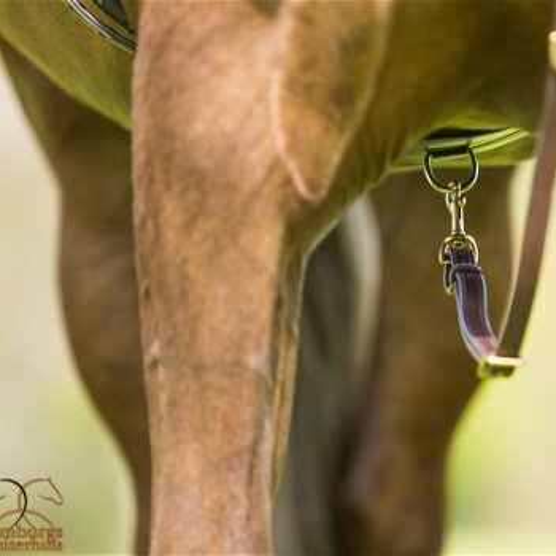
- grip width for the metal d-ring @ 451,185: 0.05 m
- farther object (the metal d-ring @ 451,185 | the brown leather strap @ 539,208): the metal d-ring
